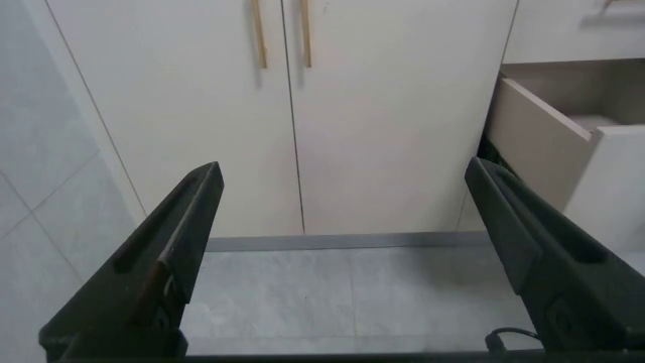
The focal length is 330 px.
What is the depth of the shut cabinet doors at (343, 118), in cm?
68.3
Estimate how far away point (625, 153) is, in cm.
42.9
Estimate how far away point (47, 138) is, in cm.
58.2
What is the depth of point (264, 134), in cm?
70.1
